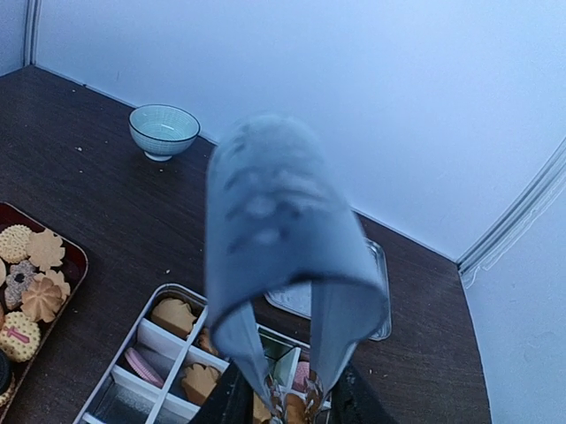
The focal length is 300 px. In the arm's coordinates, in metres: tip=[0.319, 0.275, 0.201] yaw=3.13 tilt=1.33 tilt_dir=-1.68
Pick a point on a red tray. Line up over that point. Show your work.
Red tray: pixel (75, 262)
Where the gripper would land: below the picture
Error right in the picture ≈ -0.165 m
Error up in the picture ≈ 0.123 m
Picture right, in the arm's axes = (cos(yaw), sin(yaw)) = (cos(3.13), sin(3.13)) = (-1.000, 0.012)
Picture up, in the arm's axes = (-sin(yaw), cos(yaw)) = (-0.012, -1.000)
Move = error right · picture right + error up · picture up = -0.165 · (-1.000, 0.012) + 0.123 · (-0.012, -1.000) = (0.164, -0.125) m
Goal = tip + move = (0.319, 0.275) + (0.164, -0.125) = (0.483, 0.150) m
Length of the move = √(0.164² + (-0.125)²) = 0.206 m
Lined up before moving (within 0.02 m)? 0.206 ≥ 0.02, so no
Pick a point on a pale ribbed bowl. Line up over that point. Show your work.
Pale ribbed bowl: pixel (164, 130)
Where the gripper would land: below the picture
Error right in the picture ≈ -0.159 m
Error up in the picture ≈ 0.393 m
Picture right, in the arm's axes = (cos(yaw), sin(yaw)) = (cos(3.13), sin(3.13)) = (-1.000, 0.012)
Picture up, in the arm's axes = (-sin(yaw), cos(yaw)) = (-0.012, -1.000)
Move = error right · picture right + error up · picture up = -0.159 · (-1.000, 0.012) + 0.393 · (-0.012, -1.000) = (0.154, -0.395) m
Goal = tip + move = (0.319, 0.275) + (0.154, -0.395) = (0.473, -0.120) m
Length of the move = √(0.154² + (-0.395)²) = 0.424 m
Lined up before moving (within 0.02 m)? 0.424 ≥ 0.02, so no
